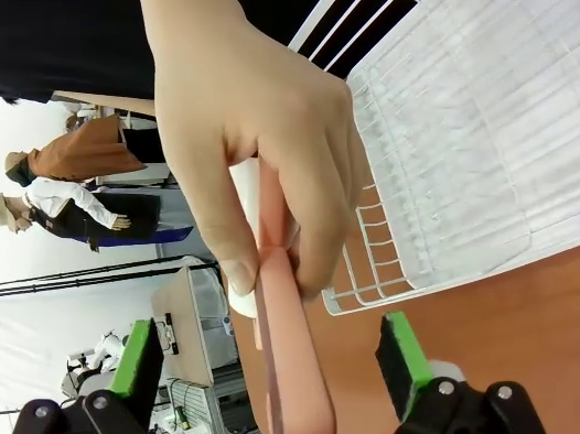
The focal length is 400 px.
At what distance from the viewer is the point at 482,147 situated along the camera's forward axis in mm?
392

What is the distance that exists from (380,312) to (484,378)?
18.8cm

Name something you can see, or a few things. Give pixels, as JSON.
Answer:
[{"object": "pink handle", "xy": [290, 376]}]

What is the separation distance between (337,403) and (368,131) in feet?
1.527

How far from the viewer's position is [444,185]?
443mm

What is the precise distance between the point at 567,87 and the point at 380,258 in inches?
13.37

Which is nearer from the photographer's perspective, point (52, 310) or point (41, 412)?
point (41, 412)

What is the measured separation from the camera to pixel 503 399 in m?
0.104

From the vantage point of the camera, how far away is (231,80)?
0.175 metres

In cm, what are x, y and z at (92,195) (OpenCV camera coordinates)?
(-118.0, -13.5, 217.8)

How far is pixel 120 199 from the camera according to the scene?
2.264 metres

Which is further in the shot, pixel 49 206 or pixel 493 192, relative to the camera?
pixel 49 206

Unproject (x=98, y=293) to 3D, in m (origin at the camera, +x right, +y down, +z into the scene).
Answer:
(-1.721, 0.685, 3.258)

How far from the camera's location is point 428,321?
0.480 metres

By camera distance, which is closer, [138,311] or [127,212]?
[127,212]

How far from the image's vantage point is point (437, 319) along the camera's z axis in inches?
18.43

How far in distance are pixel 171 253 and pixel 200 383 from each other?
7.733 feet

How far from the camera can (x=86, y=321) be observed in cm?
310.9
